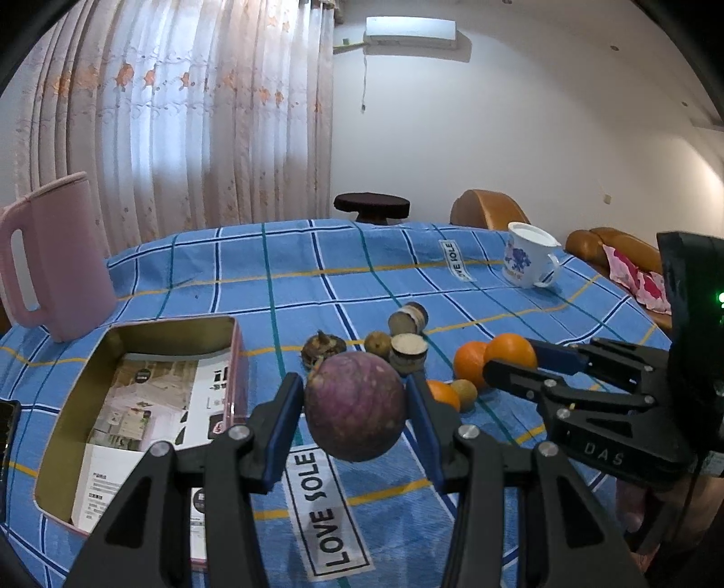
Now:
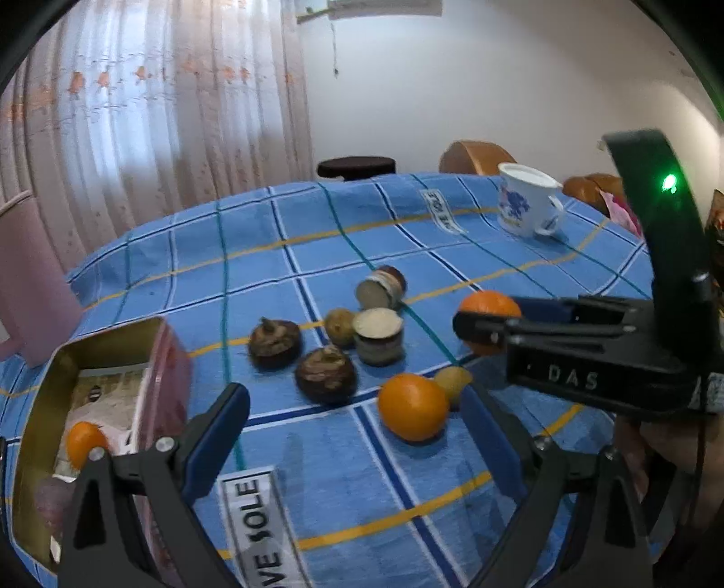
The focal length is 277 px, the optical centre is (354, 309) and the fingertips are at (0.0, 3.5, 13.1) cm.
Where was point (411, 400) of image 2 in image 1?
[438, 396]
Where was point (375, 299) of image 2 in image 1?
[404, 327]
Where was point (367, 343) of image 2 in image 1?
[401, 358]
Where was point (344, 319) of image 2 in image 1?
[382, 339]
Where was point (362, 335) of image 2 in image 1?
[399, 351]
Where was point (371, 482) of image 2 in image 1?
[404, 457]
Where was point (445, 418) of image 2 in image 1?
[458, 412]
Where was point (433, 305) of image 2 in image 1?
[446, 337]
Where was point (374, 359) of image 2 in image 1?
[404, 370]
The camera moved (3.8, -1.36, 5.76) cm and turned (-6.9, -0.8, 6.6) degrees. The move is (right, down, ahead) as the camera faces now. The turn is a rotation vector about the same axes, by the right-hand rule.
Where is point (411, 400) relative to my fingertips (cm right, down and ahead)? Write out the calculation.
Match in image 1: (438, 396)
Lens distortion: small
Corrected for the turn = (438, 396) rotated by (6.9, 0.8, -6.6) degrees = (447, 351)
Disparity in y = 351 - 400 = -49 px
Pixels from centre = 351 - 309 = 42 px
Depth = (focal length * move down - pixels from centre * move ahead) / disparity = (277 * (-1.36) - 42 * 5.76) / (-49) = (-376.72 - 241.92) / (-49) = -618.64 / (-49) = 12.6 cm
Right of the camera: about 2.8 cm
Down from the camera: about 4.4 cm
From the fingertips = (right, down, depth) - fingertips = (2.8, 4.4, 12.6) - (0.0, 3.5, 13.1) = (2.8, 0.9, -0.5) cm
Between the fingers? maybe
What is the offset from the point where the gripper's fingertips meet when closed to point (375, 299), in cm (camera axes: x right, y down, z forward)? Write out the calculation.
Match in image 1: (404, 327)
Lens distortion: small
Corrected for the turn = (404, 327) rotated by (6.9, 0.8, -6.6) degrees = (408, 288)
Disparity in x = 408 - 375 = 33 px
Pixels from centre = 408 - 354 = 54 px
Depth = (focal length * move right - pixels from centre * move ahead) / disparity = (277 * 3.8 - 54 * 5.76) / 33 = (1052.6 - 311.04) / 33 = 741.56 / 33 = 22.5 cm
Right of the camera = (x - centre x) * depth / focal length = (375 - 354) * 22.5 / 277 = 1.7 cm
Down from the camera = (y - centre y) * depth / focal length = (299 - 309) * 22.5 / 277 = -0.8 cm
From the fingertips = (right, down, depth) - fingertips = (1.7, -0.8, 22.5) - (0.0, 3.5, 13.1) = (1.7, -4.3, 9.4) cm
Between the fingers? no
